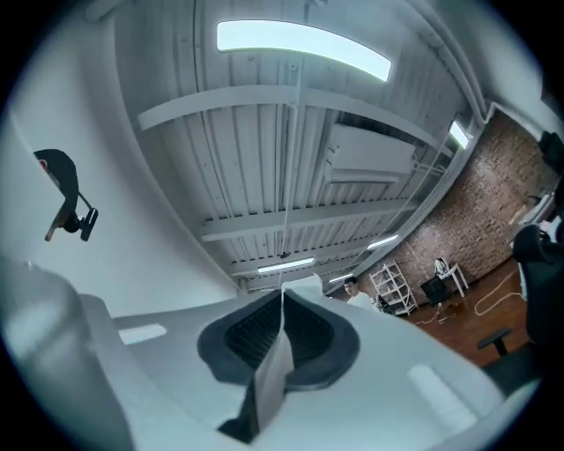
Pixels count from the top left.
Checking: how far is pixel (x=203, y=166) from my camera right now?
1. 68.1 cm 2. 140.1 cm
2
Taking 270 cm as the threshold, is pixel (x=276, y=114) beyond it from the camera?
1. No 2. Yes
1
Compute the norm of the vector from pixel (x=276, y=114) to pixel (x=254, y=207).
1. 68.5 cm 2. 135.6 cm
2
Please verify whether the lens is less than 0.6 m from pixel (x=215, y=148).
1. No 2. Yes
1
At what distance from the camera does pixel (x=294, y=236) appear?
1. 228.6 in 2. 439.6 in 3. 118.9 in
3
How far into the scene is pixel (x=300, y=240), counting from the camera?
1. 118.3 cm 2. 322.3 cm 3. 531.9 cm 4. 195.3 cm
2
